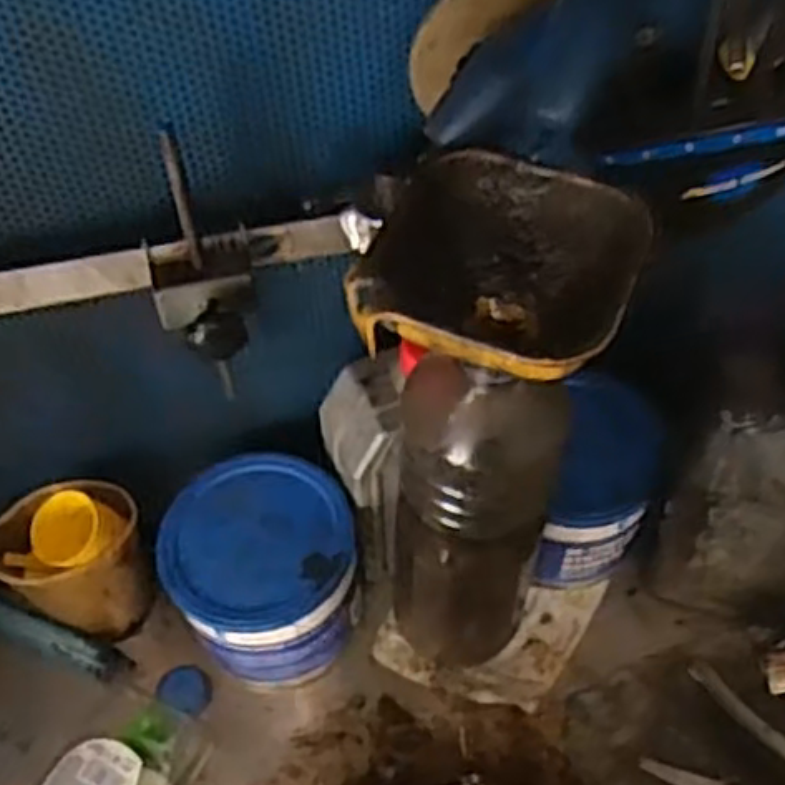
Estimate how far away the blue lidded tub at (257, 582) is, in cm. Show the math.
Edge pixels: (266, 452), (266, 685)
Actual size ~ 13.0 cm
Apparent size = 685 - 452 = 233 px
Focal length ~ 1070 px
Depth = focal length * actual size / apparent size = 1070 * 13.0 / 233 = 59.7 cm
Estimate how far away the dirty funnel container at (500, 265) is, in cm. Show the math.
Edge pixels: (350, 267), (643, 267)
Actual size ~ 11.2 cm
Apparent size = 643 - 350 = 293 px
Depth = focal length * actual size / apparent size = 1070 * 11.2 / 293 = 40.9 cm
